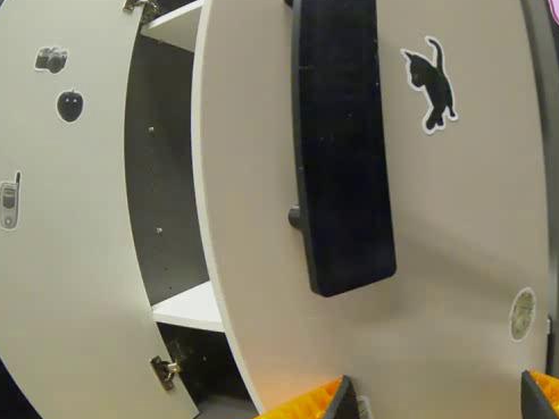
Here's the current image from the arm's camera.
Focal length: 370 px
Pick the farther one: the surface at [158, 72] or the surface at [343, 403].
The surface at [158, 72]
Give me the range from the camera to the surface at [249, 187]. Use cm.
12.7 cm
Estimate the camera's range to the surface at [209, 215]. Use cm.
11.9 cm
